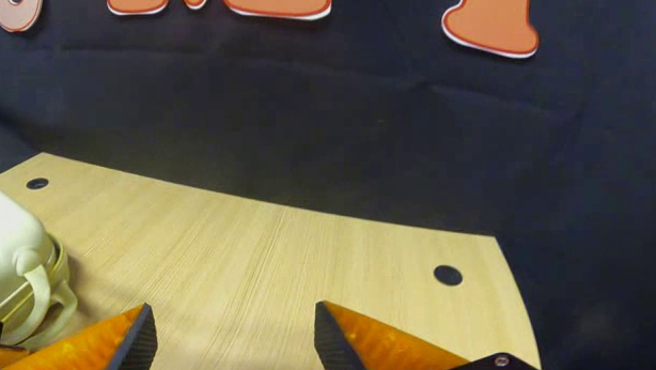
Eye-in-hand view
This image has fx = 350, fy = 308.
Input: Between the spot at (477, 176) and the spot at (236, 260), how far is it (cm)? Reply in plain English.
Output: ~43.8 centimeters
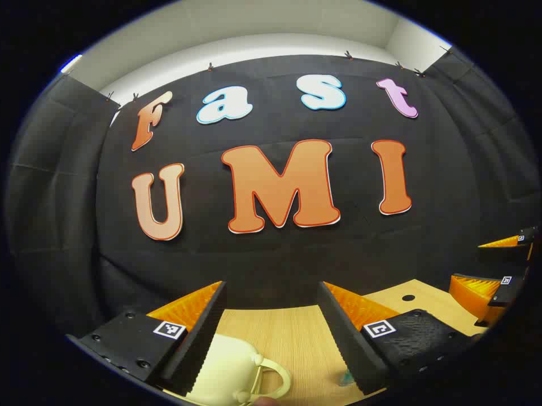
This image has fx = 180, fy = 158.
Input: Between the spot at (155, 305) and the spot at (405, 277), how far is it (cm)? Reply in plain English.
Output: ~127.7 centimeters
